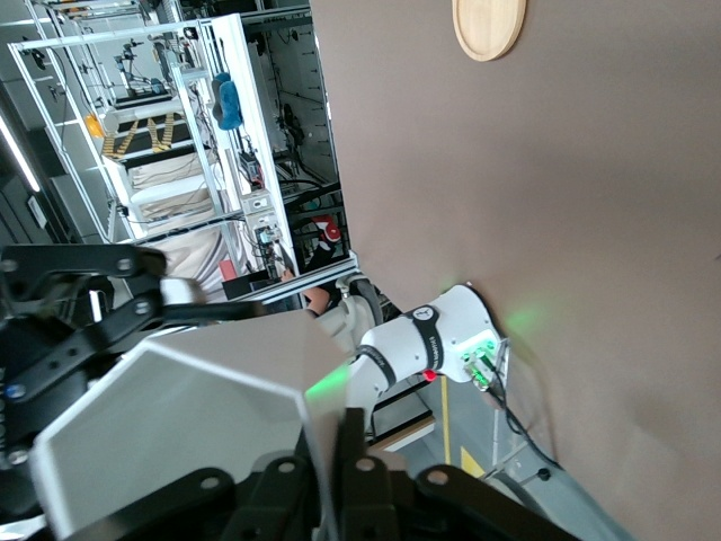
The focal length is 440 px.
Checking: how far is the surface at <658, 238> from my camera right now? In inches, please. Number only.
19.2
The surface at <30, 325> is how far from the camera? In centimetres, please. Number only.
21.3
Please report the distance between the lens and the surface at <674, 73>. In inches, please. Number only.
16.5
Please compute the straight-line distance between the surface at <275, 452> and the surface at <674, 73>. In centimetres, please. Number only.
49.6
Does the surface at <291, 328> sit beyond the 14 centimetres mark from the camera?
Yes.
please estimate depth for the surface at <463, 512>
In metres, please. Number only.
0.097
